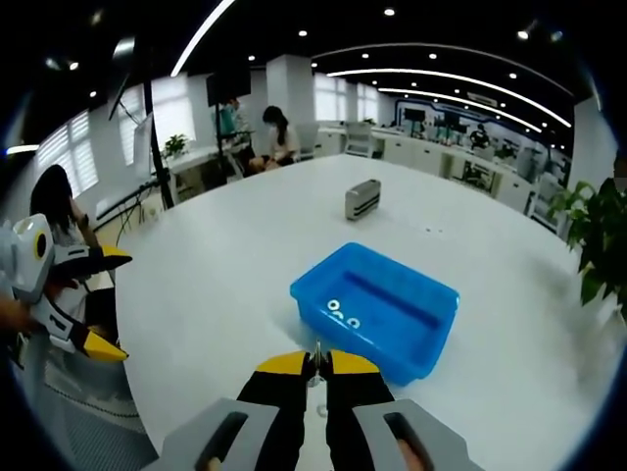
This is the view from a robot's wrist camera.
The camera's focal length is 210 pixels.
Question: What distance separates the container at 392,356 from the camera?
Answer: 15.4 centimeters

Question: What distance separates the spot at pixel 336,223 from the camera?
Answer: 43.4 centimeters

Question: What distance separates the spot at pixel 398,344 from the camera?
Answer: 20.9 centimeters

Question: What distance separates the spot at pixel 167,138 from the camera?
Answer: 267.9 centimeters

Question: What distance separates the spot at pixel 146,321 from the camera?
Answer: 22.5 centimeters

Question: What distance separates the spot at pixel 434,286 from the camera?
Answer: 21.6 centimeters

